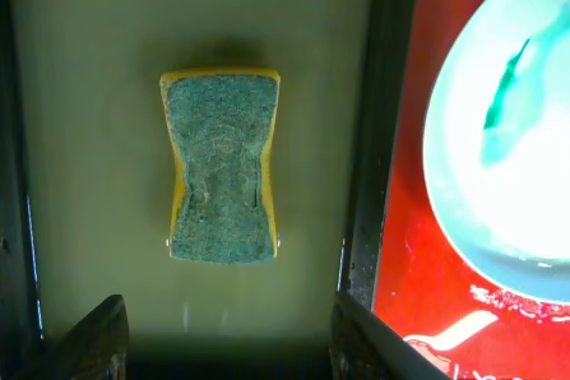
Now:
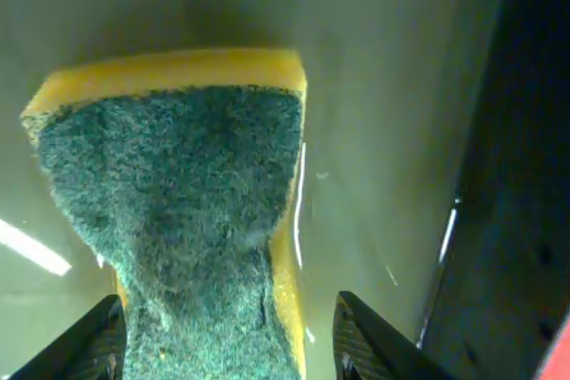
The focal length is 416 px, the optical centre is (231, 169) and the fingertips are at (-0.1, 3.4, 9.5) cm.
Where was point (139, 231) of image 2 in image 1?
[202, 139]
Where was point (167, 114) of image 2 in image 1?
[223, 82]
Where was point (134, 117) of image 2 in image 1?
[209, 83]
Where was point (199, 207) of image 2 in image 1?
[232, 125]
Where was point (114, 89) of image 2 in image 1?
[204, 75]
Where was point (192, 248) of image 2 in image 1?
[227, 145]
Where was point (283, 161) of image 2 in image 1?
[269, 105]
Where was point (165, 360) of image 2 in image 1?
[202, 224]
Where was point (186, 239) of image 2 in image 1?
[225, 140]
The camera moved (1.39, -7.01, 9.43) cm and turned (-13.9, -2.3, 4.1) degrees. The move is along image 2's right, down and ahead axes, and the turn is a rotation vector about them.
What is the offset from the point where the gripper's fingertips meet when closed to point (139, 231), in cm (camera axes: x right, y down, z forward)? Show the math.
Match in image 1: (202, 139)
Lens distortion: small
Corrected for the turn = (202, 139) rotated by (13.9, 2.3, -4.1) degrees = (212, 36)
Parallax in y = 36 − 231 = -195 px
Pixels from centre = 36 − 169 = -133 px
Depth = (focal length × move down − pixels from centre × move ahead) / parallax = (416 × (-7.01) − (-133) × 9.43) / (-195) = (-2916.16 − (-1254.19)) / (-195) = -1661.97 / (-195) = 8.5 cm
Right of the camera = (x − centre x) × depth / focal length = (139 − 231) × 8.5 / 416 = -1.9 cm
Down from the camera = (y − centre y) × depth / focal length = (231 − 169) × 8.5 / 416 = 1.3 cm
Offset = (right, down, depth) − fingertips = (-1.9, 1.3, 8.5) − (-0.1, 3.4, 9.5) = (-1.8, -2.1, -1.0) cm
Between the fingers? no
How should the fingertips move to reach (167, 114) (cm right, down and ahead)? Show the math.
Match in image 1: (223, 82)
Lens distortion: small
Corrected for the turn = (223, 82) rotated by (13.9, 2.3, -4.1) degrees = (229, -31)
Parallax in y = -31 − 114 = -145 px
Pixels from centre = -31 − 169 = -200 px
Depth = (focal length × move down − pixels from centre × move ahead) / parallax = (416 × (-7.01) − (-200) × 9.43) / (-145) = (-2916.16 − (-1886)) / (-145) = -1030.16 / (-145) = 7.1 cm
Right of the camera = (x − centre x) × depth / focal length = (167 − 231) × 7.1 / 416 = -1.1 cm
Down from the camera = (y − centre y) × depth / focal length = (114 − 169) × 7.1 / 416 = -0.9 cm
Offset = (right, down, depth) − fingertips = (-1.1, -0.9, 7.1) − (-0.1, 3.4, 9.5) = (-1.0, -4.3, -2.4) cm
Between the fingers? no
